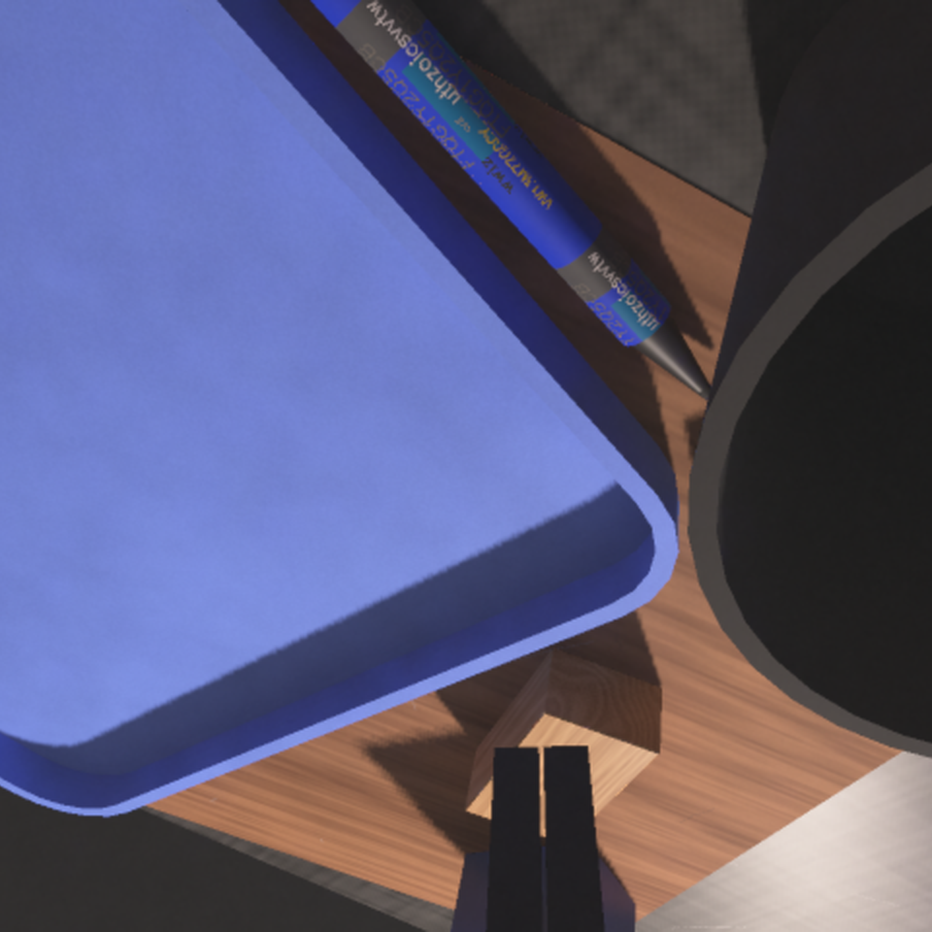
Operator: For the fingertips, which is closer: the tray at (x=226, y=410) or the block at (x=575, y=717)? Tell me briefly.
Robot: That's the block.
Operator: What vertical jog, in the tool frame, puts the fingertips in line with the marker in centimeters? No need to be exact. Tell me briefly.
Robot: Looks like 10 cm up.
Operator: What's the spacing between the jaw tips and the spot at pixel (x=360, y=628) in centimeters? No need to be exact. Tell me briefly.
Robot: That's about 11 cm.
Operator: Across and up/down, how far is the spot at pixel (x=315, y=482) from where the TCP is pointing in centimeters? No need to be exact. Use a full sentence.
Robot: Move 5 cm to the left and 2 cm up to align with the spot at pixel (x=315, y=482).
